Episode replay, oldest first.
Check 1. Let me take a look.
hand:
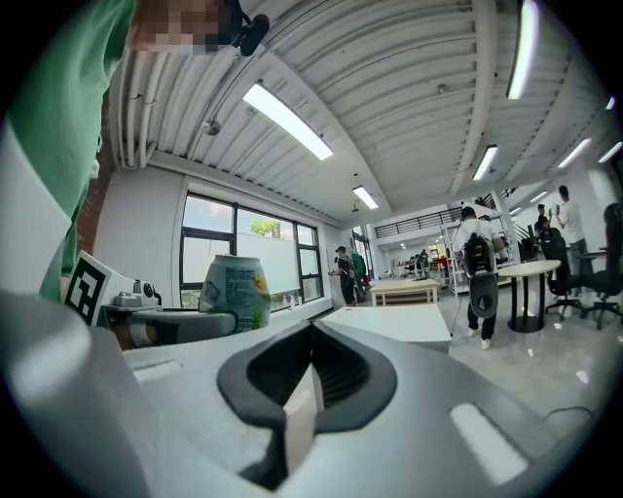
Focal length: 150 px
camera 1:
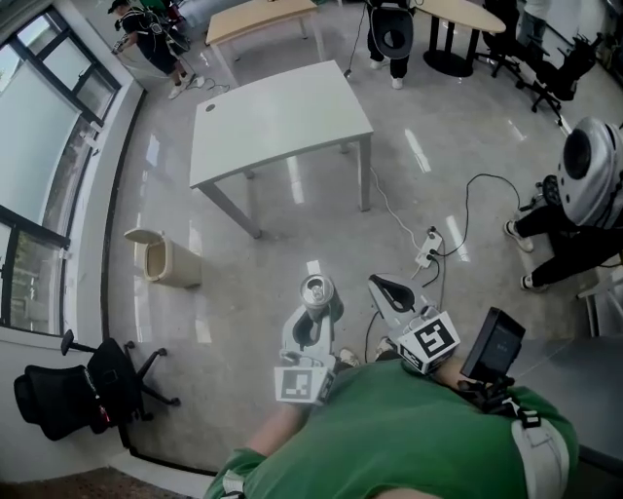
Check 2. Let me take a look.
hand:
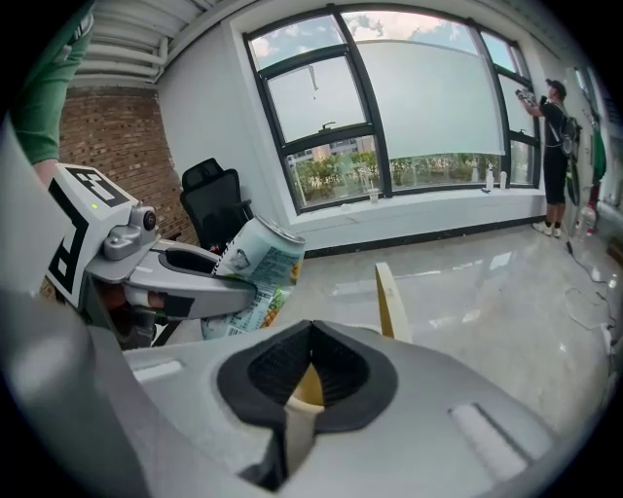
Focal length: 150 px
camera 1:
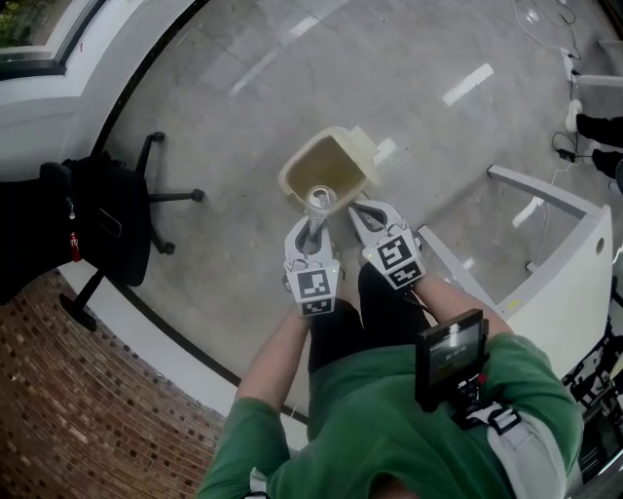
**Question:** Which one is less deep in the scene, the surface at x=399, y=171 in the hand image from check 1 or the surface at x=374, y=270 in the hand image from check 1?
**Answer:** The surface at x=399, y=171 in the hand image from check 1.

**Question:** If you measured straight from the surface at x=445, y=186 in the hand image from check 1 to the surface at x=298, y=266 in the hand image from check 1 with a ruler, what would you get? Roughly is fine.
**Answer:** Approximately 4.4 m.

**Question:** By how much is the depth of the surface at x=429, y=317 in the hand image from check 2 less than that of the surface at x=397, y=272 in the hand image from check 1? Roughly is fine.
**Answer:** 4.7 m.

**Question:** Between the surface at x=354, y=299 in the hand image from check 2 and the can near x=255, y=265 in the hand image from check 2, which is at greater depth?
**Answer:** The surface at x=354, y=299 in the hand image from check 2.

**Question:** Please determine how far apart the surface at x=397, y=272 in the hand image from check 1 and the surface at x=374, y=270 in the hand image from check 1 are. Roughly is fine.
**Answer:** Approximately 0.9 m.

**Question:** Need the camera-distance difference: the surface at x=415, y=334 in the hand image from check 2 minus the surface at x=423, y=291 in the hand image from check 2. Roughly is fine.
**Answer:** Approximately -0.2 m.

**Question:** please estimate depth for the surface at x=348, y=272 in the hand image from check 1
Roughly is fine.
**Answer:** Approximately 3.0 m.

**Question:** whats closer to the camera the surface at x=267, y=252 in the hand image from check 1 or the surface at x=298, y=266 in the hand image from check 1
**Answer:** The surface at x=267, y=252 in the hand image from check 1.

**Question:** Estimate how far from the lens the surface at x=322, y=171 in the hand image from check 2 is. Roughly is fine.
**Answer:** Approximately 1.3 m.

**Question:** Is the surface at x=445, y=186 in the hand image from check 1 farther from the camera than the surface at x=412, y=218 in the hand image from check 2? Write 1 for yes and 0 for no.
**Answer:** 1

